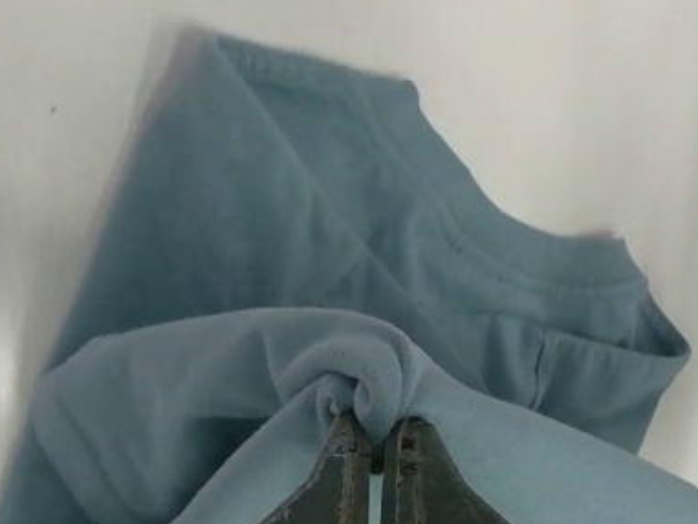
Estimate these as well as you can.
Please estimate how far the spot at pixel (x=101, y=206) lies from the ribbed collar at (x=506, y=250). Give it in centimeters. 17.1 cm
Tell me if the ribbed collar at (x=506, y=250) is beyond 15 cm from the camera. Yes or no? Yes
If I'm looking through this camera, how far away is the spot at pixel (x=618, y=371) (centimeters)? 37.2 cm
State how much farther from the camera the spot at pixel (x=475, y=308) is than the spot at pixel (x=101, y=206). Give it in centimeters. 7.9 cm
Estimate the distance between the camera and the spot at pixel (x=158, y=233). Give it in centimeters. 26.6 cm
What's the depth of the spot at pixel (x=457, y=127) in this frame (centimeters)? 32.5 cm
